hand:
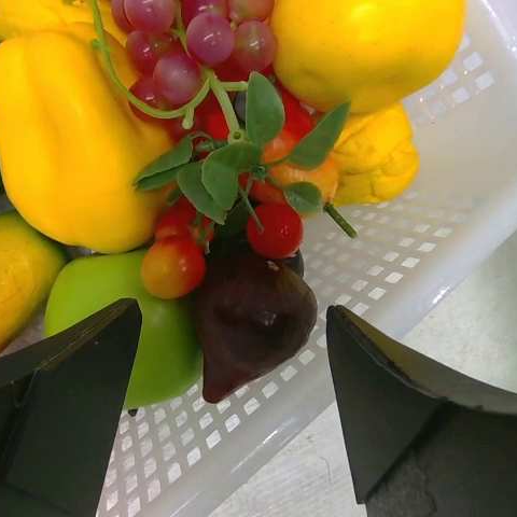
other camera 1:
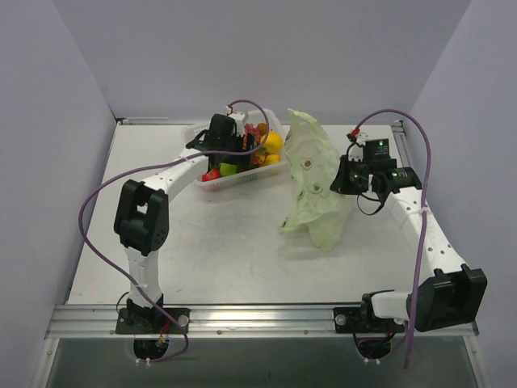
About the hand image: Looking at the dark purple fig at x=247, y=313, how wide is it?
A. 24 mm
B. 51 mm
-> B.
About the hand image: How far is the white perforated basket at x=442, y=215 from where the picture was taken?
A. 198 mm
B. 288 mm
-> A.
